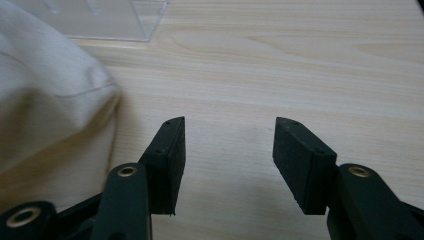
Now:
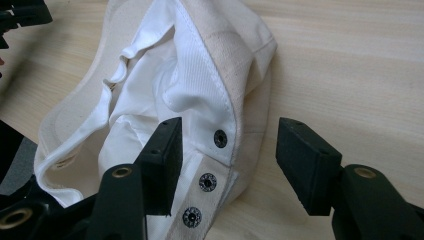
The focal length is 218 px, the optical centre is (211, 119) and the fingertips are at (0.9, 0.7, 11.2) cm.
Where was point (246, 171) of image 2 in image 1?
out of view
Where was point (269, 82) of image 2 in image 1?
[111, 134]
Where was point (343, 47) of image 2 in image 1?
[192, 94]
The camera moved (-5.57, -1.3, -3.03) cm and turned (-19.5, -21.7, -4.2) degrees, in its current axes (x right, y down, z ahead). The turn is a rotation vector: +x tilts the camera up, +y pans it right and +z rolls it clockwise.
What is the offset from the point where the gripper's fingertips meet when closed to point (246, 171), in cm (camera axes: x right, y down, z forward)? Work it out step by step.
Match in image 1: out of view, so can't triangulate
Depth ≈ 16.1 cm
Right of the camera = (x - centre x) × depth / focal length = (246 - 211) × 16.1 / 218 = 2.6 cm
Down from the camera = (y - centre y) × depth / focal length = (171 - 119) × 16.1 / 218 = 3.8 cm
Offset = (right, down, depth) - fingertips = (2.6, 3.8, 16.1) - (0.9, 0.7, 11.2) = (1.7, 3.1, 4.9) cm
Would closing now pinch that exact spot? no
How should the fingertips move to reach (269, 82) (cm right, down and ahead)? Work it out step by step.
Match in image 1: (111, 134)
Lens distortion: small
Without the rotation = (111, 134) rotated by (19.5, 21.7, 4.2) degrees = (200, 55)
Disparity in x = 200 - 269 = -69 px
Pixels from centre = 200 - 211 = -11 px
Depth = (focal length × move right - pixels from centre × move ahead) / disparity = (218 × (-5.57) - (-11) × (-3.03)) / (-69) = (-1214.26 - 33.33) / (-69) = -1247.59 / (-69) = 18.1 cm
Right of the camera = (x - centre x) × depth / focal length = (269 - 211) × 18.1 / 218 = 4.8 cm
Down from the camera = (y - centre y) × depth / focal length = (82 - 119) × 18.1 / 218 = -3.1 cm
Offset = (right, down, depth) - fingertips = (4.8, -3.1, 18.1) - (0.9, 0.7, 11.2) = (3.9, -3.8, 6.9) cm
Would closing now pinch that exact spot? no
